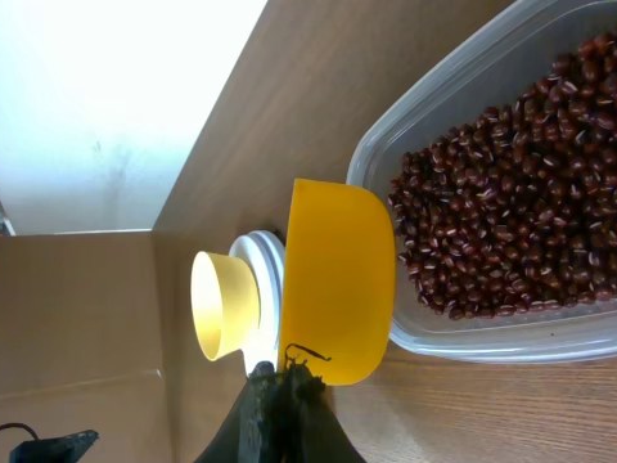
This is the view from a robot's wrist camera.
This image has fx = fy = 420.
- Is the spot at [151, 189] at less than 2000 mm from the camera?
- yep
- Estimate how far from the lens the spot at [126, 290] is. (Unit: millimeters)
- 1159 mm
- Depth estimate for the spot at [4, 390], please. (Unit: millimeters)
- 972 mm
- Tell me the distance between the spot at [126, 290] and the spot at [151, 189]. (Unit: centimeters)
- 36.3 cm
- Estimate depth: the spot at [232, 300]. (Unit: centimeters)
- 41.4 cm
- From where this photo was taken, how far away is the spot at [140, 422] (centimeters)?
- 108.5 cm
